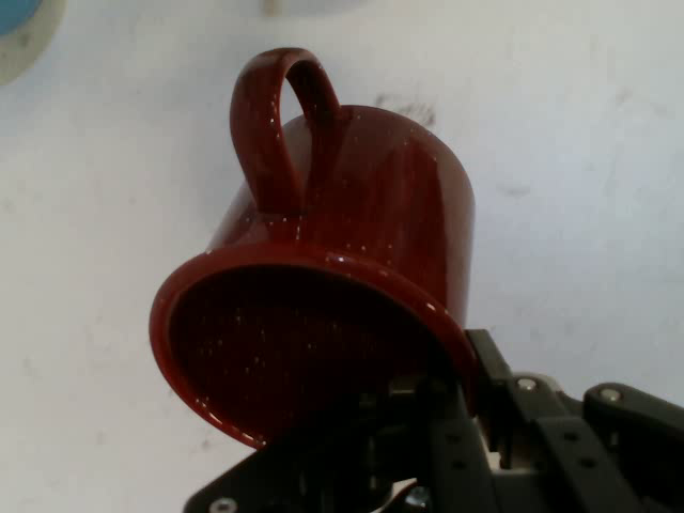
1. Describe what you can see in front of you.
A shiny dark red mug is tipped so that its open mouth faces toward the lower part of the view, with its handle on the upper side. My black gripper is at the mug's rim in the lower right. Behind it is a whitish surface with some smudges, and part of a rounded blue and beige object shows in the top left corner.
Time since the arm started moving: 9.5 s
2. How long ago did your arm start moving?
My arm started moving 9.5 seconds ago.
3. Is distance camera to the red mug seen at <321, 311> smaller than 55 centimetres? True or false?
true
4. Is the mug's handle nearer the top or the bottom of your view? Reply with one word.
Top
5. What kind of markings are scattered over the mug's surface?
Small pale specks are scattered over it.
